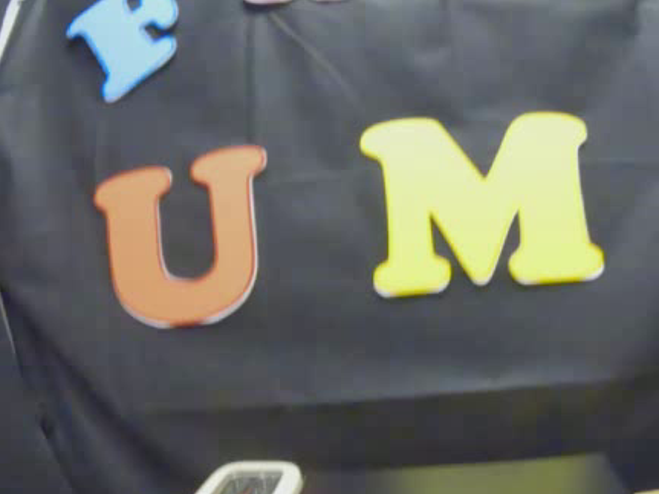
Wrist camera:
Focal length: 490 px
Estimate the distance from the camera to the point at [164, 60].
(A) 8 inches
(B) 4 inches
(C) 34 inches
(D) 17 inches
(C) 34 inches
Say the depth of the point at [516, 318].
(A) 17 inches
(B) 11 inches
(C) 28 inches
(C) 28 inches
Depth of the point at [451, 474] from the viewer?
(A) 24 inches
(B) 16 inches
(B) 16 inches
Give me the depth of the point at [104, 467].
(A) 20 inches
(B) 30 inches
(B) 30 inches
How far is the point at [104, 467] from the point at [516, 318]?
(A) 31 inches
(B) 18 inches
(A) 31 inches
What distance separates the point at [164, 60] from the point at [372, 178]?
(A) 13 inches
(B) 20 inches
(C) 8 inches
(B) 20 inches
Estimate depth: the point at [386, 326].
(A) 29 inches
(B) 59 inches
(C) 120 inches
(A) 29 inches
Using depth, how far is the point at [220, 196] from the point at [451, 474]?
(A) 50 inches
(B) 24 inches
(B) 24 inches
